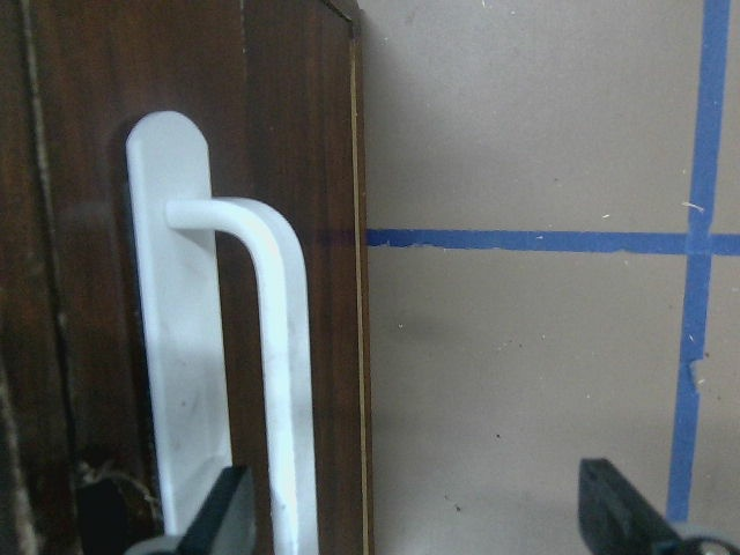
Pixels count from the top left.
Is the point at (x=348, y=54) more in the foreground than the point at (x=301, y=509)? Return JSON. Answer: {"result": false}
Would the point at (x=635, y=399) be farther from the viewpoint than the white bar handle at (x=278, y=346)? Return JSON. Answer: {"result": true}
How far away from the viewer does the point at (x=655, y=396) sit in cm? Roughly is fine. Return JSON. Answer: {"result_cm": 26}
